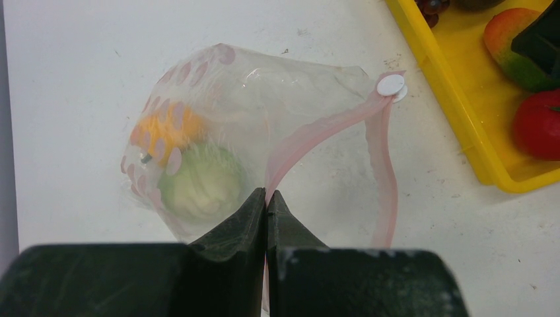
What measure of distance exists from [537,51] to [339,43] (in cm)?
22.4

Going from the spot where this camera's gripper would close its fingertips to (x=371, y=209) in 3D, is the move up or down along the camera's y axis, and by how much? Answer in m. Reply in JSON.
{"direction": "down", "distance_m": 0.042}

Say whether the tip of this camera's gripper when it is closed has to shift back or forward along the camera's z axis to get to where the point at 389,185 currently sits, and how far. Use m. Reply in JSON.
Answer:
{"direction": "forward", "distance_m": 0.211}

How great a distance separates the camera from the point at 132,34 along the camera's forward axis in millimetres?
459

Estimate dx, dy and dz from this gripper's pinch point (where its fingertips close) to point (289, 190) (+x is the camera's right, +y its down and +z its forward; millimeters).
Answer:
(20, 20, 227)

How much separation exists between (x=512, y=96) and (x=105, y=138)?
0.566 meters

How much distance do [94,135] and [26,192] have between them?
13.2 centimetres

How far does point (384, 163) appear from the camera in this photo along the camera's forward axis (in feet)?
1.203

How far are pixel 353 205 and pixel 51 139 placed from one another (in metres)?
0.465

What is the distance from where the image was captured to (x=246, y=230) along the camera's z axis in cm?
9.1

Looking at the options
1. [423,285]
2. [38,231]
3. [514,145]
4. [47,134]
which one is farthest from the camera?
[47,134]

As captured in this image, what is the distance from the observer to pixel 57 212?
16.31 inches

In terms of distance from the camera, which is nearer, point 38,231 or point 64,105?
point 38,231

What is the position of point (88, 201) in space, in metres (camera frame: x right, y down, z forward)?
(-0.275, 0.057, 0.411)

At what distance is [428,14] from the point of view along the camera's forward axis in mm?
360

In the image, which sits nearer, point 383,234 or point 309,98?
point 383,234

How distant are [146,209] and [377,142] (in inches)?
12.90

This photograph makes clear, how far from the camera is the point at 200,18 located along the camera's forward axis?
44.8 centimetres

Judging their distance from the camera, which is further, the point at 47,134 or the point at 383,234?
the point at 47,134

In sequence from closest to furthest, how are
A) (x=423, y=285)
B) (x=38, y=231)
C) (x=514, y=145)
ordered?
(x=423, y=285), (x=514, y=145), (x=38, y=231)

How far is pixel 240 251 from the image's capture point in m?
0.071

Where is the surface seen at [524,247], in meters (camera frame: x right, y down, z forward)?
(0.286, 0.100, 0.328)

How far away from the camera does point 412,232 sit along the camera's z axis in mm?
347

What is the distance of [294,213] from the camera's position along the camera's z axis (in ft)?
1.212

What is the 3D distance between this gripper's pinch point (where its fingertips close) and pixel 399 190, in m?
0.262

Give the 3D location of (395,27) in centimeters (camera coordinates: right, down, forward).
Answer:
(16.7, -19.2, 40.4)

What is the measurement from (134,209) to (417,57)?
44.0 cm
